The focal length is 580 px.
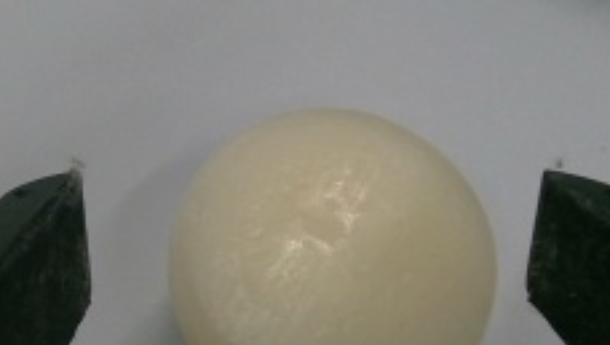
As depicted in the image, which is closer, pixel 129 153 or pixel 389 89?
pixel 129 153

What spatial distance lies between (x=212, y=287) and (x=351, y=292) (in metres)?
0.03

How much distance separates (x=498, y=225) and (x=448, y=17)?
0.07m

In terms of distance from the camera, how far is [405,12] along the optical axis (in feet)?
0.63

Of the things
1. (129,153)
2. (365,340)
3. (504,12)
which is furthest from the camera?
(504,12)

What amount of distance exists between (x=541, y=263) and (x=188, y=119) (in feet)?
0.33

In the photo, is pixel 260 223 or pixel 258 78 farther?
pixel 258 78

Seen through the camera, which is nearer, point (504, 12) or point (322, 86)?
point (322, 86)

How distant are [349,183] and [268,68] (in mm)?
69

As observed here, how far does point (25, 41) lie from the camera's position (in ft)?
0.56

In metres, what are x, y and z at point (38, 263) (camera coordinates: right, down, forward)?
(-0.036, 0.012, 0.074)

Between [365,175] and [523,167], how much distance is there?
6.9cm

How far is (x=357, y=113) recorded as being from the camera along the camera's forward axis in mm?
130

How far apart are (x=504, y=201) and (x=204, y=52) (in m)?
0.10

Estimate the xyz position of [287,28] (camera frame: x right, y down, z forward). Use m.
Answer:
(-0.006, -0.046, 0.184)

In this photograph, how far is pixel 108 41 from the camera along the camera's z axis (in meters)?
0.17

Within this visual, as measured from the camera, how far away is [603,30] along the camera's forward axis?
0.20 metres

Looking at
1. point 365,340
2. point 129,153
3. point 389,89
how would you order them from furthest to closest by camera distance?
1. point 389,89
2. point 129,153
3. point 365,340

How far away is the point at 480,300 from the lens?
11.5 cm

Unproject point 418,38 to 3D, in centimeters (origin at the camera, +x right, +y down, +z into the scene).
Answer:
(3.5, -4.2, 18.7)

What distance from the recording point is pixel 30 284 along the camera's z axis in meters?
0.07

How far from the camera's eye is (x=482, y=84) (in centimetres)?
18.1

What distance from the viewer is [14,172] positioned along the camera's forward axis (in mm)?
149
